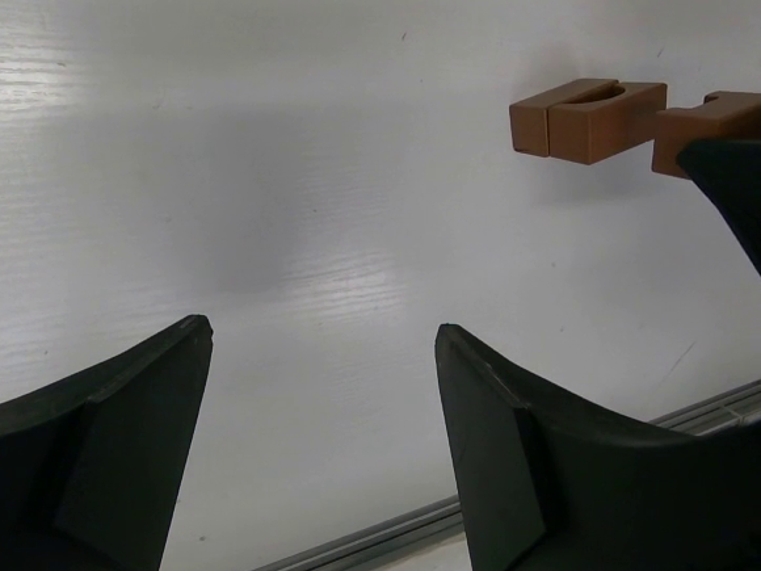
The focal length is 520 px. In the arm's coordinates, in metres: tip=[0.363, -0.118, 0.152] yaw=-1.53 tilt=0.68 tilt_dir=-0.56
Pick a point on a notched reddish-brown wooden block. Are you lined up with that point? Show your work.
Notched reddish-brown wooden block: at (727, 116)
Where the gripper would land if lowered vertically: (219, 224)
Error right in the picture ≈ 0.196 m
Error up in the picture ≈ 0.057 m
Picture right, in the arm's axes = (cos(yaw), sin(yaw)) = (cos(-1.53), sin(-1.53)) = (0.041, -0.999)
Picture up, in the arm's axes = (-sin(yaw), cos(yaw)) = (0.999, 0.041)
Move = error right × picture right + error up × picture up = 0.196 × (0.041, -0.999) + 0.057 × (0.999, 0.041) = (0.065, -0.193) m
New position = tip + move = (0.363, -0.118) + (0.065, -0.193) = (0.428, -0.311) m
Distance to move = √(0.065² + (-0.193)²) = 0.204 m
Lined up (within 0.02 m)? 0.204 ≥ 0.02, so no
